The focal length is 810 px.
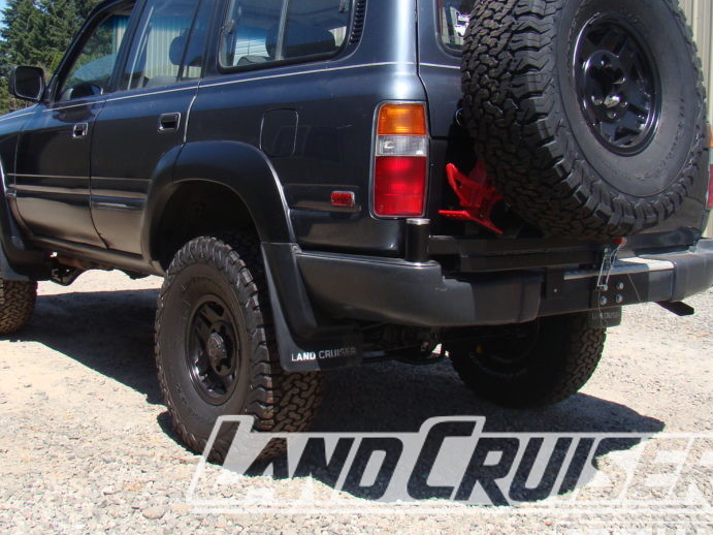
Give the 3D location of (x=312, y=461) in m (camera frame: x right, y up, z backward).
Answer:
(-0.19, -0.81, -3.48)

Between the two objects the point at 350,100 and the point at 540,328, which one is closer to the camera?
the point at 350,100

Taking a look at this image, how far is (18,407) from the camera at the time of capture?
404cm

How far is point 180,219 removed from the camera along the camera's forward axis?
146 inches

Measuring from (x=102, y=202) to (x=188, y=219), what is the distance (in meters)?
0.62

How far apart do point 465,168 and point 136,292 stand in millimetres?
5284

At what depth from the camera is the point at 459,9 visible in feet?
9.75

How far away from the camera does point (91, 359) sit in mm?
5007

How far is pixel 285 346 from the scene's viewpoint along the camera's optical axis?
9.65 ft

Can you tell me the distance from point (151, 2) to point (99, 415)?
2122mm

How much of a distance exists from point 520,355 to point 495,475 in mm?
837

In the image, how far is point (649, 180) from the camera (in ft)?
9.15

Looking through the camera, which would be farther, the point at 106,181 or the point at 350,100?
the point at 106,181

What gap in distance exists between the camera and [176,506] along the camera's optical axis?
9.81ft

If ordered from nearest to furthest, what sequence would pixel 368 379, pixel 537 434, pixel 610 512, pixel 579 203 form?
pixel 579 203, pixel 610 512, pixel 537 434, pixel 368 379

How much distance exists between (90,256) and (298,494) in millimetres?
2025

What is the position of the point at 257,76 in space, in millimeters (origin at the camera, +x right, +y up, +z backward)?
(-399, 766, -3210)

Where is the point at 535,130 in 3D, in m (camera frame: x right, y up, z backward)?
(0.54, 0.41, -2.46)

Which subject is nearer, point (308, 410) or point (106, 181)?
point (308, 410)

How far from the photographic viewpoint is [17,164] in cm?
496

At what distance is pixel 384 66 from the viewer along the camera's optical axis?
8.91ft

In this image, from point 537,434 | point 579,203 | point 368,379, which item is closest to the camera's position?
point 579,203

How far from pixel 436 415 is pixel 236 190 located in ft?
5.48
